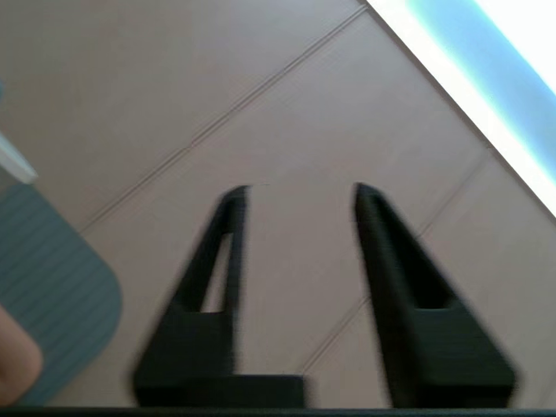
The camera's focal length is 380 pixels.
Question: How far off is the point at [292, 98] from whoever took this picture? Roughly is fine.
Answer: Approx. 1.3 m.

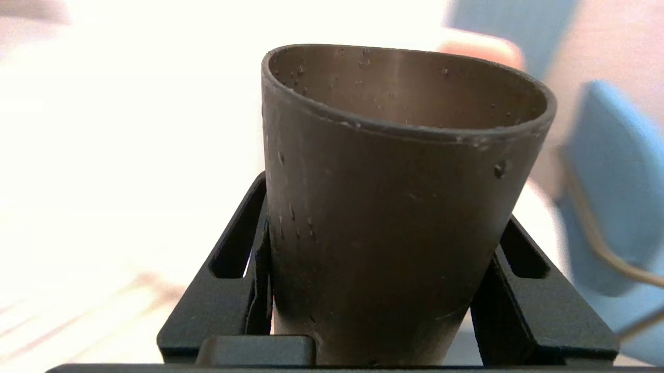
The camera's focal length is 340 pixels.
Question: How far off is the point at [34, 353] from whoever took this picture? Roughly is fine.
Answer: Approx. 0.2 m.

